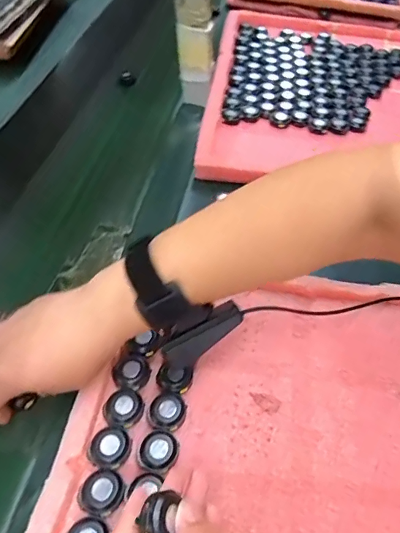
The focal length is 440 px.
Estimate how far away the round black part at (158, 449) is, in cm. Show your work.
Edges: (158, 430), (158, 473)
Real size ≈ 3.3 cm
Size in pixels = 473 − 430 = 43 px
Depth = focal length × real size / size in pixels = 440 × 3.3 / 43 = 33.8 cm
